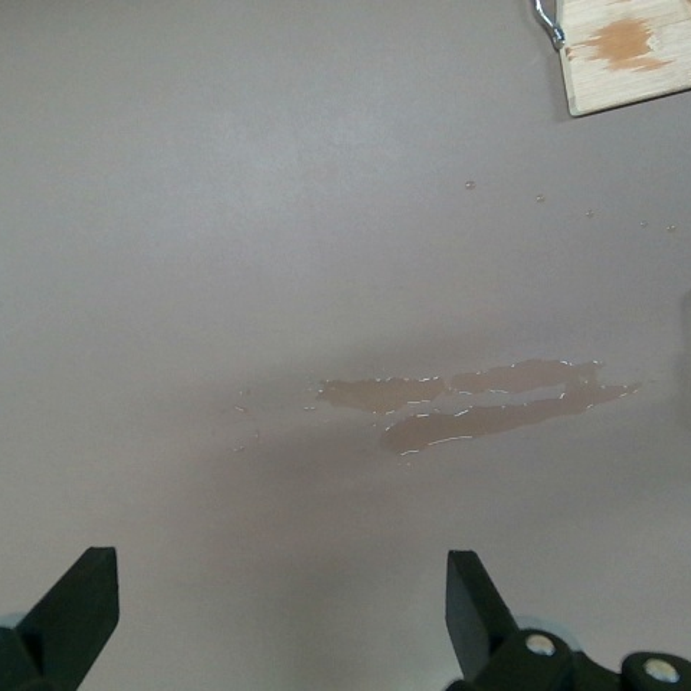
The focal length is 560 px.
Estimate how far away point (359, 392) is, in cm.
55.9
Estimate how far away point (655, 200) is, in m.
0.52
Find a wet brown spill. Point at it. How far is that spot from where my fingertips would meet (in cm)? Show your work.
Where the fingertips would meet: at (284, 562), depth ~ 16.4 cm
Wet brown spill: at (621, 43), depth ~ 49.4 cm
Ahead = object depth - fingertip depth = 49.4 - 16.4 = 33.0 cm
Right of the fingertips ~ 28.0 cm
Down from the fingertips ~ -33.8 cm
Total distance = sqrt(ahead**2 + right**2 + down**2) = sqrt(33.0**2 + 28.0**2 + (-33.8)**2) = 54.9 cm
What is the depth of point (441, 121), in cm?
51.0
